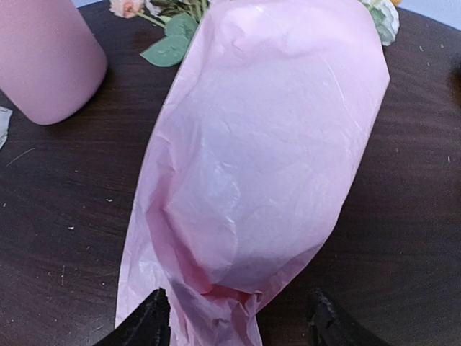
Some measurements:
For the arm to point straight at the paper located at [264, 124], its up/down shift in the gripper's own frame is 2.6 in up.
To reach the paper located at [264, 124], the hand has to go right.
Depth-wise, along the approach, the paper located at [264, 124] lies in front of the fingers by 1.3 in.
